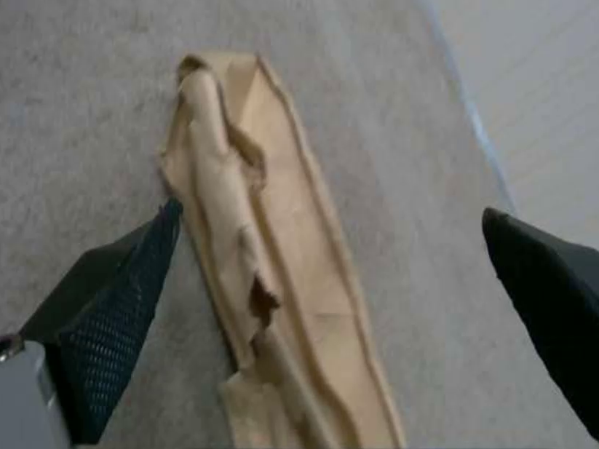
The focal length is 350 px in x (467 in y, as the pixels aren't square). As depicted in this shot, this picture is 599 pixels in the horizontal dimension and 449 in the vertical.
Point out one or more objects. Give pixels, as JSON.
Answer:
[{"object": "flat tan crumpled paper wad", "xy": [276, 268]}]

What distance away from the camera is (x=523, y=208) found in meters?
0.63

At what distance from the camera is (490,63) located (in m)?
0.64

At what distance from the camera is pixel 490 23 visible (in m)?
0.63

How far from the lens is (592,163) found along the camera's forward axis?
0.56 meters

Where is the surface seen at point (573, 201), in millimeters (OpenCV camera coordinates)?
(460, -28, 585)

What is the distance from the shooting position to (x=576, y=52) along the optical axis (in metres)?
0.56

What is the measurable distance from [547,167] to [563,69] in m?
0.12

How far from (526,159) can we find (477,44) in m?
0.18

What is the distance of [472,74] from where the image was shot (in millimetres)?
658

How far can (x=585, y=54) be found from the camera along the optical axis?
21.72 inches

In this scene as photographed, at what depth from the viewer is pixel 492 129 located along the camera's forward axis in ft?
2.13

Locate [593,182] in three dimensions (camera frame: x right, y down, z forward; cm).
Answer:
(47.8, -5.1, 56.5)

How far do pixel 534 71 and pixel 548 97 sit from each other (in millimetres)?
41
